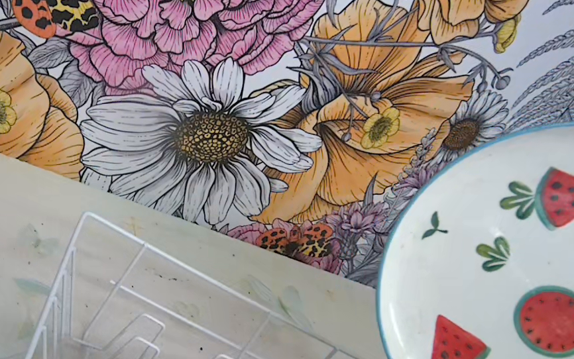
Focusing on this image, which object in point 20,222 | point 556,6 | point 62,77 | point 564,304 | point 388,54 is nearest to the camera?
point 564,304

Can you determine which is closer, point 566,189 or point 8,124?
point 566,189

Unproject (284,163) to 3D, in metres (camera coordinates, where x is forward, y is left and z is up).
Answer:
(0.700, 0.012, 0.022)

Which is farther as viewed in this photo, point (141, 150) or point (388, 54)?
point (388, 54)

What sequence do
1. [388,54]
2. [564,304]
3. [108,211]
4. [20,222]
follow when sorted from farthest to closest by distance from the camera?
[388,54] > [108,211] > [20,222] > [564,304]

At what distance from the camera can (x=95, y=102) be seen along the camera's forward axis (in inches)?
21.03

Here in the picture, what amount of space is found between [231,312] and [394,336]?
30.9cm

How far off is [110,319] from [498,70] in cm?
62.4

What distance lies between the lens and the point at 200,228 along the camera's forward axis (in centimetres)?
68.1

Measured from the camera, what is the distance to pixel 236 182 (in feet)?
2.257

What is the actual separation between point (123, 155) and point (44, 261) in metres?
0.199

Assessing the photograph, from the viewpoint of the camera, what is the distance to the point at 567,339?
0.326 m

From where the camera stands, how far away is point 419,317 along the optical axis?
32.5cm

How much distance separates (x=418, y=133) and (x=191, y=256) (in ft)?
1.276

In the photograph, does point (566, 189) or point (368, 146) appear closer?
point (566, 189)

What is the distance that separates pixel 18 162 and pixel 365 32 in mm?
470

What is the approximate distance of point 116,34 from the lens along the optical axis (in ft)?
1.646

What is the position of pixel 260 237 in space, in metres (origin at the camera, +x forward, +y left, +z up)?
(0.775, 0.052, -0.094)

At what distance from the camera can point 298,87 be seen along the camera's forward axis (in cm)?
63.5

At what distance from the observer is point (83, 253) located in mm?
478

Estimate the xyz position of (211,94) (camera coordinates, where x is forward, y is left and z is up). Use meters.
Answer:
(0.590, 0.103, 0.104)

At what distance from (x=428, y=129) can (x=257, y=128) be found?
27.2 cm

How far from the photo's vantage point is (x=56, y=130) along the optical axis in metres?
0.534
